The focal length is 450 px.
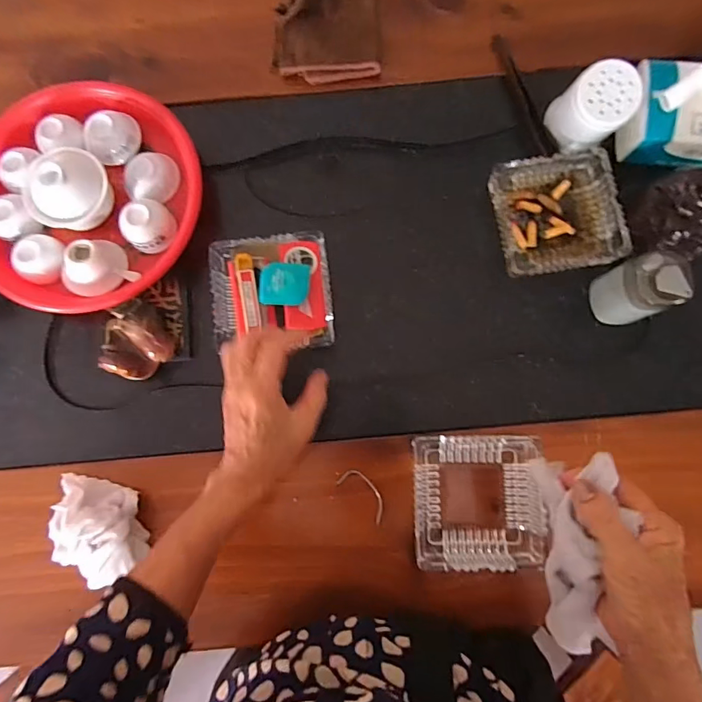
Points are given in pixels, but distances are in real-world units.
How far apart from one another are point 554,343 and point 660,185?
0.184 meters

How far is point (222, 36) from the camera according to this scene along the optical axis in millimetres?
523

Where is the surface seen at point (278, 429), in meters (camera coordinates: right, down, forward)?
(-0.056, 0.061, 0.352)

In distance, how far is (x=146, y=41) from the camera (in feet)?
1.742

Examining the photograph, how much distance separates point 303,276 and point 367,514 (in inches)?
9.69

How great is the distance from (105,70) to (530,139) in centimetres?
50.2

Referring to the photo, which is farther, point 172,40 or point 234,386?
point 172,40

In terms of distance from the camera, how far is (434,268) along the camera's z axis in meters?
0.499

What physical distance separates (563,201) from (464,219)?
0.366 ft

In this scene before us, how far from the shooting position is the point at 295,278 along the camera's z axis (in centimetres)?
44.7

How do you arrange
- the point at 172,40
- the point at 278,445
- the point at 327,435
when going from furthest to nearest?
1. the point at 172,40
2. the point at 327,435
3. the point at 278,445

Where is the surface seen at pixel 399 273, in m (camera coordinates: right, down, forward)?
(0.054, -0.085, 0.498)

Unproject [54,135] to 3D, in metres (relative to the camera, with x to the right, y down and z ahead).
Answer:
(-0.329, -0.239, 0.500)

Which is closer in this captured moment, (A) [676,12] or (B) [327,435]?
(B) [327,435]

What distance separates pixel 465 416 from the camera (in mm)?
477

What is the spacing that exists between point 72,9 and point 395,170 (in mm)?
443

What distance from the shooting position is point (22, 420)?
482mm

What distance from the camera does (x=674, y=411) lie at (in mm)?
479

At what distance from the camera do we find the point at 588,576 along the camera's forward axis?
31.5 centimetres

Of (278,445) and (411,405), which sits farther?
(411,405)

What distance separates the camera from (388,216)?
50.9 centimetres

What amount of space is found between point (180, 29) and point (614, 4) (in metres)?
0.520

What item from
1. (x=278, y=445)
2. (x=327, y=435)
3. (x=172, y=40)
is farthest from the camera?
(x=172, y=40)
